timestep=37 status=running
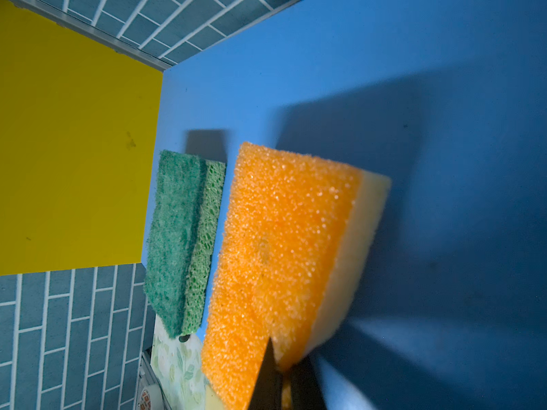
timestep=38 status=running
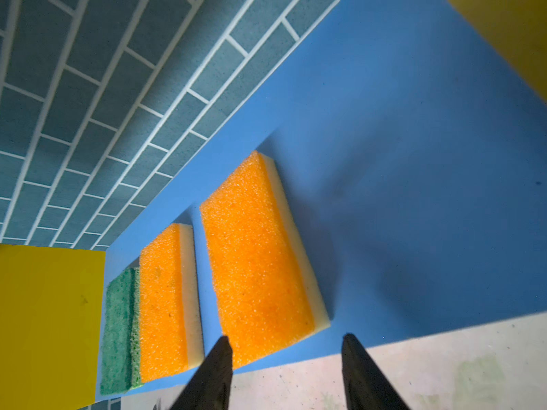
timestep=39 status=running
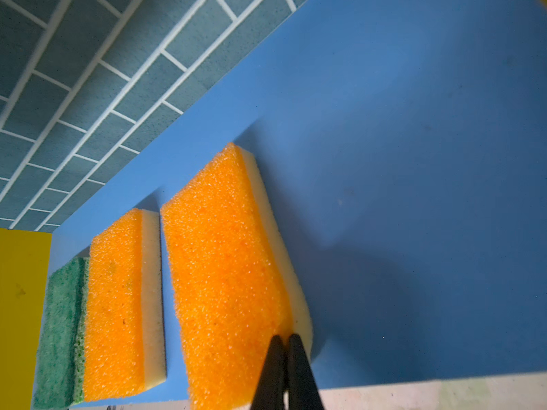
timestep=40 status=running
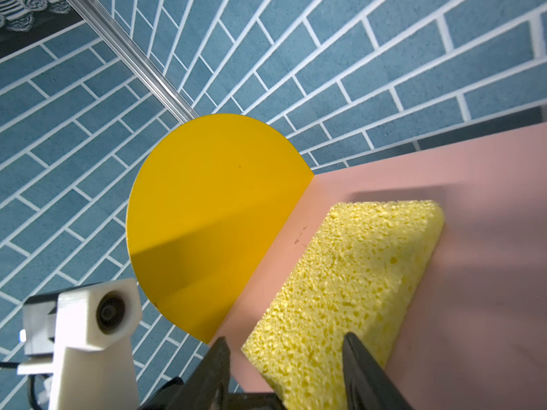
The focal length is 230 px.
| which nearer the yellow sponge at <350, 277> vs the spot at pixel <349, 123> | yellow sponge at <350, 277> |
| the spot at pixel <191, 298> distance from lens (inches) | 8 |
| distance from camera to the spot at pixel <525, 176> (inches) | 5 |
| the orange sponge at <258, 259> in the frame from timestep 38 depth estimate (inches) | 6 |
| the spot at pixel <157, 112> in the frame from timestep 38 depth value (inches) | 15 |
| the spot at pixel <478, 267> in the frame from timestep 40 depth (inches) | 4 |
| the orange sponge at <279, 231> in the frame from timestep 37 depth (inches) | 3 |
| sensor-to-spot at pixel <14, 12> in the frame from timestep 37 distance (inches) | 7 |
